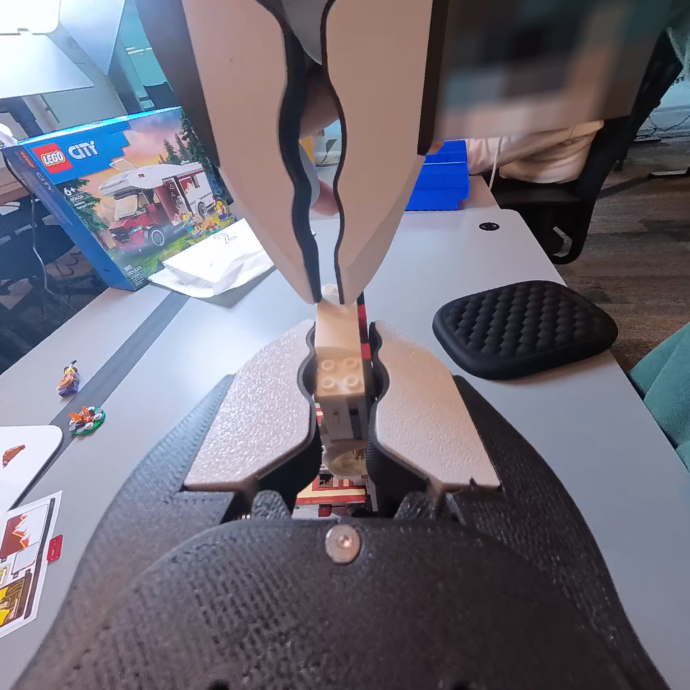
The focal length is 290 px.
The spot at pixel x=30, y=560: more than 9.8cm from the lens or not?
yes
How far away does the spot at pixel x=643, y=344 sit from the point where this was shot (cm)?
125.0cm
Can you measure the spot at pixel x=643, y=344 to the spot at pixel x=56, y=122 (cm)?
591.1cm
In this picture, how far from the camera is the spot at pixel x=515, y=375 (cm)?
29.6cm
